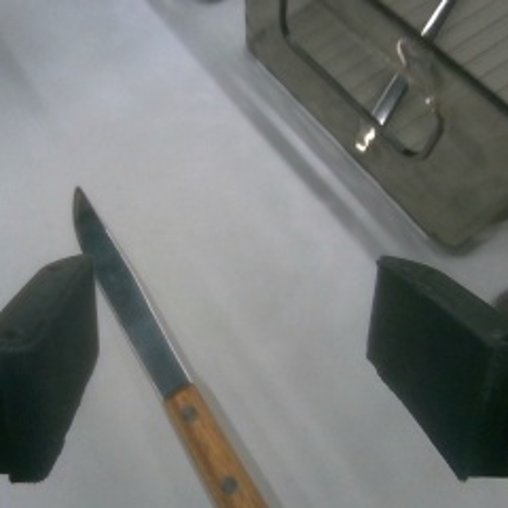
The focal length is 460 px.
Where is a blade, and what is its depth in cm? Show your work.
Position in the image: (125, 295)
Edge pixels: (108, 300), (137, 285)
Size in the image = √((137 − 108)² + (300 − 285)²) = 33 px
Real size ≈ 1.4 cm
Distance from the camera = focal length × real size / size in the image = 460 × 1.4 / 33 = 19.5 cm
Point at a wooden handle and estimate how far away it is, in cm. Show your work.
Position in the image: (231, 487)
Edge pixels: (194, 463), (229, 443)
Size in the image = √((229 − 194)² + (463 − 443)²) = 40 px
Real size ≈ 1.5 cm
Distance from the camera = focal length × real size / size in the image = 460 × 1.5 / 40 = 17.2 cm
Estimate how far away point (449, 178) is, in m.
0.16
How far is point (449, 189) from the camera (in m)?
0.16
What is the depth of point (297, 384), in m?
0.18
